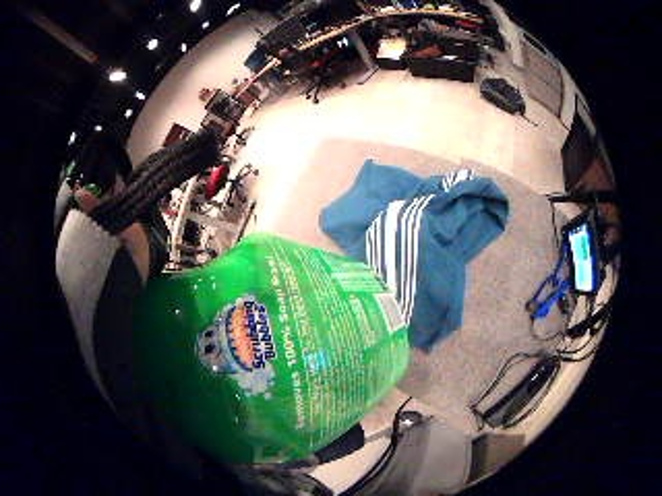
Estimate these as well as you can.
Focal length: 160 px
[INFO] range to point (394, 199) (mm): 237
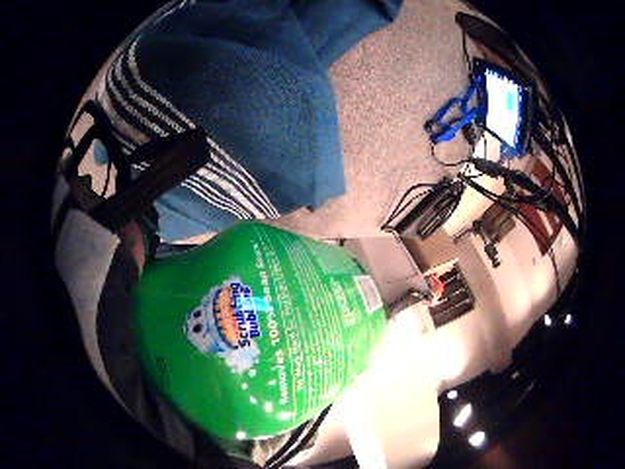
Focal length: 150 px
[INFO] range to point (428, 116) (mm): 129
